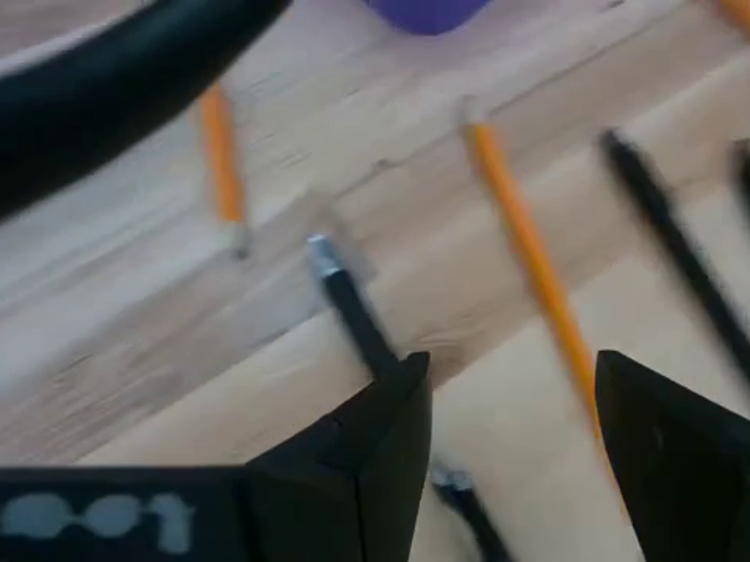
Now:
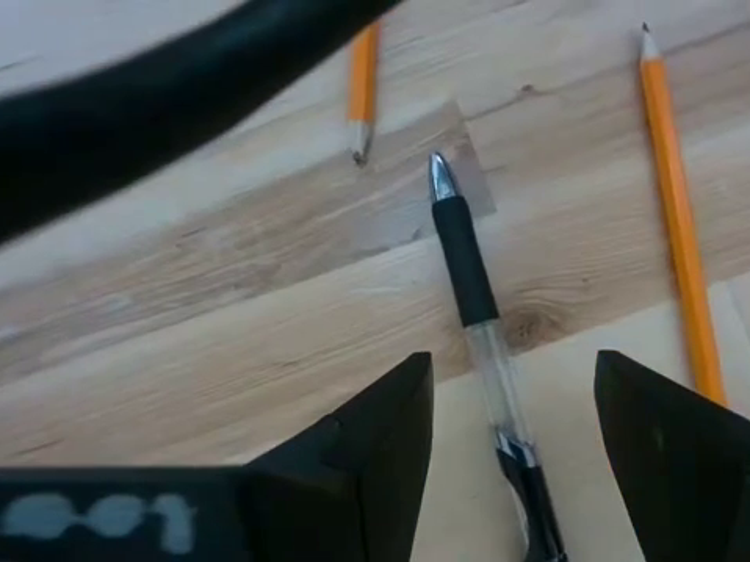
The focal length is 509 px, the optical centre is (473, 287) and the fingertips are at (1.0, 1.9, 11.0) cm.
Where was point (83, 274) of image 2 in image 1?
out of view
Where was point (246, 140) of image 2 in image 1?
[116, 260]
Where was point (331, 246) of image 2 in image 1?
[230, 341]
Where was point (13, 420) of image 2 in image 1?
out of view
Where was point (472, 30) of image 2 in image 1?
[319, 121]
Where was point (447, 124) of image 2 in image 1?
[314, 207]
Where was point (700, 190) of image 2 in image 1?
[541, 219]
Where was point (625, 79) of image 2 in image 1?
[458, 141]
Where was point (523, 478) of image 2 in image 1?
[460, 500]
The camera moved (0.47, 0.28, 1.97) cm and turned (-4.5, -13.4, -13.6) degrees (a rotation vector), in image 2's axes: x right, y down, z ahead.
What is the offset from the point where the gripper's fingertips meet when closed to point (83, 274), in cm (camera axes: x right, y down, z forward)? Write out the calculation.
Same point in image 1: out of view, so can't triangulate
Depth by eye: about 15.7 cm
Right of the camera: about -12.2 cm
Down from the camera: about -0.4 cm
Offset = (right, down, depth) - fingertips = (-12.2, -0.4, 15.7) - (1.0, 1.9, 11.0) = (-13.2, -2.3, 4.7) cm
If I closed now, would that point be between the fingertips? no
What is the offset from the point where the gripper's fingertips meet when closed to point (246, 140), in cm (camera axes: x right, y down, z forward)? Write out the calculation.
Same point in image 1: (116, 260)
Lens distortion: small
Corrected for the turn = (116, 260) rotated by (4.5, 13.4, 13.6) degrees = (285, 164)
Parallax in x = 285 - 246 = 39 px
Pixels from centre = 285 - 473 = -188 px
Depth = (focal length * move right - pixels from centre * move ahead) / parallax = (509 * 0.47 - (-188) * 1.97) / 39 = (239.23 - (-370.36)) / 39 = 609.59 / 39 = 15.6 cm
Right of the camera = (x - centre x) * depth / focal length = (246 - 473) * 15.6 / 509 = -7.0 cm
Down from the camera = (y - centre y) * depth / focal length = (140 - 287) * 15.6 / 509 = -4.5 cm
Offset = (right, down, depth) - fingertips = (-7.0, -4.5, 15.6) - (1.0, 1.9, 11.0) = (-8.0, -6.4, 4.6) cm
If I closed now, would that point be between the fingertips? no
